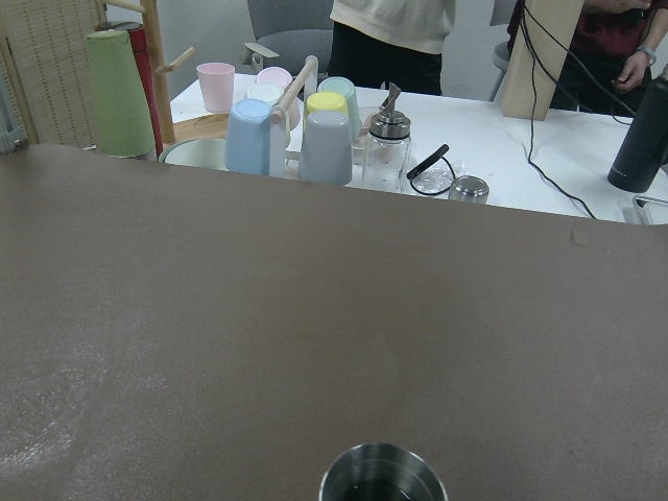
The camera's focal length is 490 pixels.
Query: Please report the distance between the lens and the side table near (x=456, y=127). I need it in cm. Roughly is fine. Don't use digits.
Result: one hundred three centimetres
Query: Please report the distance between the lens and the surface at (x=617, y=422). I need it in cm. Roughly is fine. Don't use digits.
Result: thirty-five centimetres
Query: Please report the distance between the lens and the surface at (x=629, y=28). I need it in cm. Roughly is fine. Don't use digits.
Result: one hundred thirty-eight centimetres
